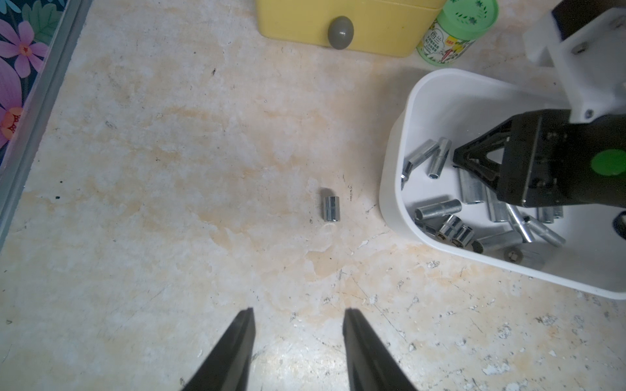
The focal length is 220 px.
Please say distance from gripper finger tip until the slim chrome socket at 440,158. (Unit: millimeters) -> About 242 mm from the slim chrome socket at 440,158.
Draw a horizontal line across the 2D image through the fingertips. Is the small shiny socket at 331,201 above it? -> Yes.
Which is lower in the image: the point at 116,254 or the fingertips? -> In the image, the fingertips appear lower than the point at 116,254.
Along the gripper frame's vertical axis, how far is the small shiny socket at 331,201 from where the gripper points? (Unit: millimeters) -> For the arm to point straight at the small shiny socket at 331,201, its up/down shift in the gripper's own frame is 22 mm down.
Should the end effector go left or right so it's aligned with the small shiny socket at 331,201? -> I'd say right.
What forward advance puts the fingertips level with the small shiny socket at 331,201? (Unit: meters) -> Something like 0.143 m.
